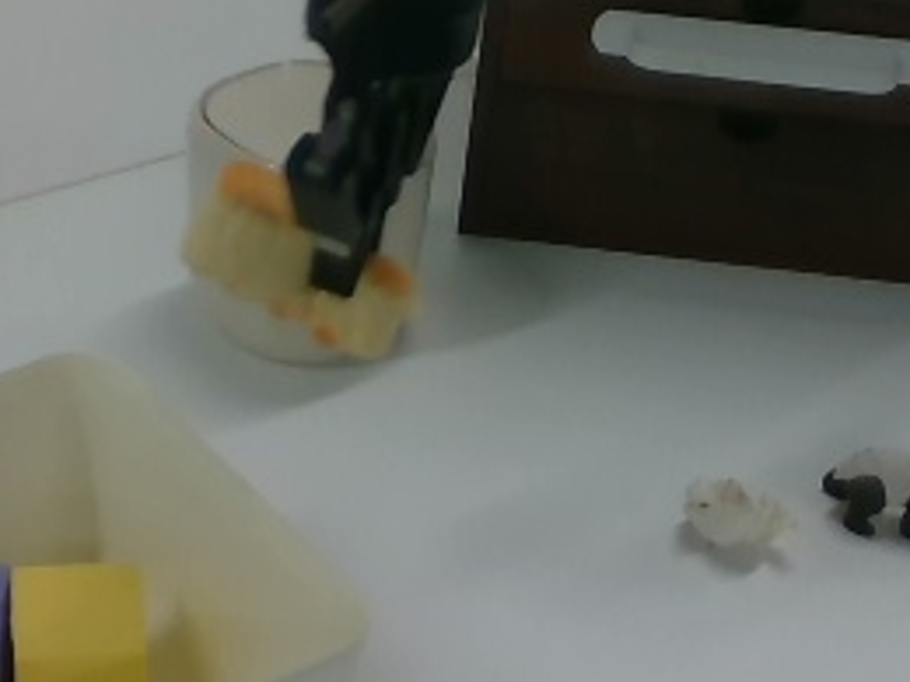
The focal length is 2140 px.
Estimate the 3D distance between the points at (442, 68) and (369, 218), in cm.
8.9
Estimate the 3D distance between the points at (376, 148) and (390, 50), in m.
0.058
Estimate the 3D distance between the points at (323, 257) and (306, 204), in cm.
5.1
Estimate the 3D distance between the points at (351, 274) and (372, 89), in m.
0.110
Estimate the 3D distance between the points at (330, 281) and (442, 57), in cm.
13.3
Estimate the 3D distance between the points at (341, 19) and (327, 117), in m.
0.044
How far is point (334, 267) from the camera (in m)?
0.951
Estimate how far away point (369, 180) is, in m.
0.920
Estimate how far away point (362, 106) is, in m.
0.880
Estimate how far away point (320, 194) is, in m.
0.895
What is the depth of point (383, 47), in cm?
86.5
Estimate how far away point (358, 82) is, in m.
0.877
